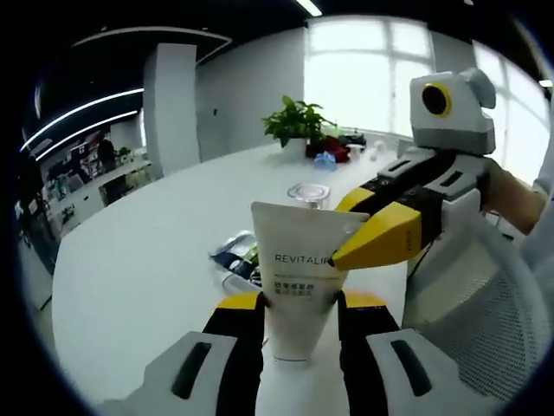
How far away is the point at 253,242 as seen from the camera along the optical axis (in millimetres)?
364

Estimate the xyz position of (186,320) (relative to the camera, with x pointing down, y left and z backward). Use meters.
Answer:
(0.155, 0.158, -0.199)

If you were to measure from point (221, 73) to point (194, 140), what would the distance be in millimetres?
1261

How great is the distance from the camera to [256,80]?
212.1cm

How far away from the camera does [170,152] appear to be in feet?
6.788

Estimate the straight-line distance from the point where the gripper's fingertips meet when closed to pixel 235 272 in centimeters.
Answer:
19.8

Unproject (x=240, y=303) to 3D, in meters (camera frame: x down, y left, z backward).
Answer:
(0.048, 0.030, -0.087)

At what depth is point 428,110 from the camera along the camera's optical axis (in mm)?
98

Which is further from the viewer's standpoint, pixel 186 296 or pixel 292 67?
pixel 292 67

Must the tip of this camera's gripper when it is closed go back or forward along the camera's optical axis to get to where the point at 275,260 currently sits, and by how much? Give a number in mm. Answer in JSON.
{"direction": "back", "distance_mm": 30}

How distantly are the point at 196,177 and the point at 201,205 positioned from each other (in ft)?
1.210

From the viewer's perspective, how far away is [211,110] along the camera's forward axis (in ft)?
8.414

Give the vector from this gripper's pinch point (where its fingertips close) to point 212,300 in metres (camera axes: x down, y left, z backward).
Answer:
(0.082, 0.124, -0.114)

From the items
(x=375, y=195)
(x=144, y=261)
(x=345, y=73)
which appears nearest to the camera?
(x=375, y=195)

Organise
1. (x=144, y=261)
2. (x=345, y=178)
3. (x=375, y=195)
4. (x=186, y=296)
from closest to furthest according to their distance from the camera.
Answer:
(x=375, y=195), (x=186, y=296), (x=144, y=261), (x=345, y=178)

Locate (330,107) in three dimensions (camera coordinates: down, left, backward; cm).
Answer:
(-134.7, -44.3, -201.3)

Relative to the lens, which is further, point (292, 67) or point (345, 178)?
point (292, 67)

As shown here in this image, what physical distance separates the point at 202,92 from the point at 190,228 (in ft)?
10.857

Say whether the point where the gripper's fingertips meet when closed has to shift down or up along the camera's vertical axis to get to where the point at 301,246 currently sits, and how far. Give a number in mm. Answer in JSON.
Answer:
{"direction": "up", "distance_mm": 34}

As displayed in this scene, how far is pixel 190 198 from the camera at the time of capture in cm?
57.0

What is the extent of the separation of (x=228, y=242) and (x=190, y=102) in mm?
2783

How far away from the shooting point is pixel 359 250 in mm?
83

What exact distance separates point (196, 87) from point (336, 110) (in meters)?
2.599

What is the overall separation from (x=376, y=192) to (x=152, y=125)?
2.856m

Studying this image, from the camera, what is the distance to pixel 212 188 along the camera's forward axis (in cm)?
64.6

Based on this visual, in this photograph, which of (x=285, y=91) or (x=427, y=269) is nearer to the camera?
(x=427, y=269)

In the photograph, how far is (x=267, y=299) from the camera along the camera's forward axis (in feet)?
0.348
